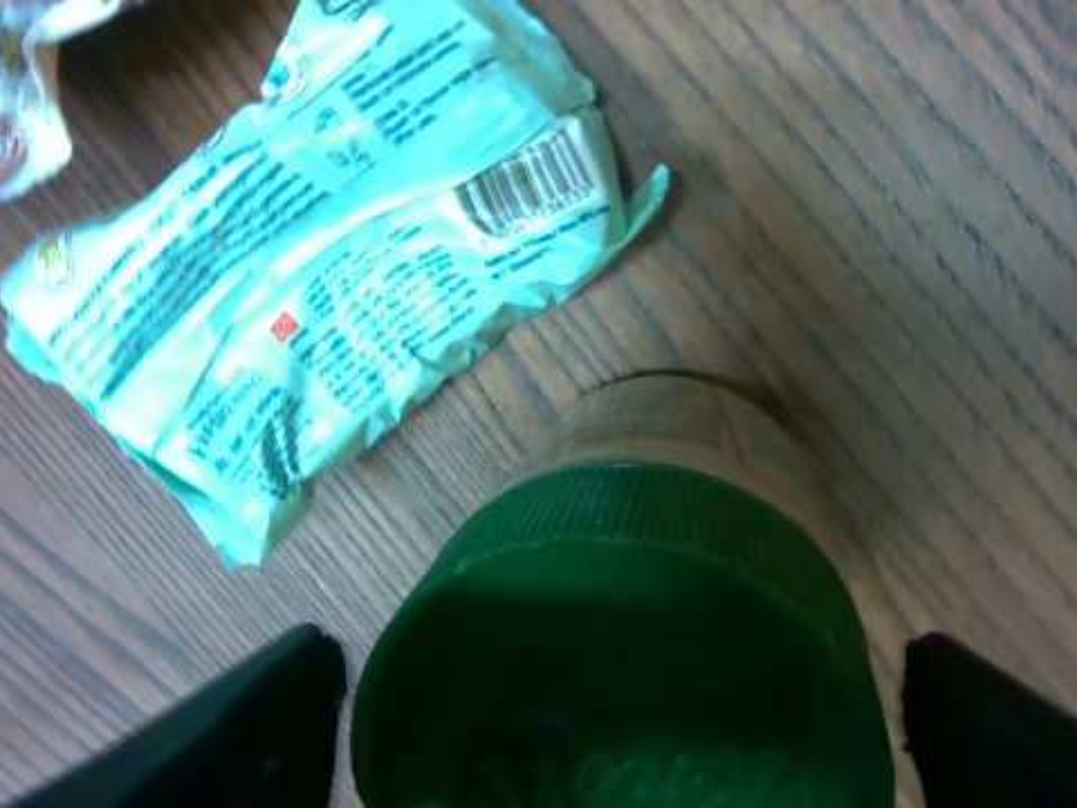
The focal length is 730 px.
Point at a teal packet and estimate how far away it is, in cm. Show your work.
Location: (393, 212)
Edges: (117, 437), (556, 42)
Apparent span = sqrt((556 - 117)^2 + (437 - 42)^2) = 591 px
Actual span: about 11.4 cm
Depth = focal length * actual span / apparent span = 730 * 11.4 / 591 = 14.1 cm
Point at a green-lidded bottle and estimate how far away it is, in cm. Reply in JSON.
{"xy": [618, 663], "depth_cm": 8.0}
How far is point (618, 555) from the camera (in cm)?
7.7
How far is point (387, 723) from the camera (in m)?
0.08
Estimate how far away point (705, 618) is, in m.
0.08
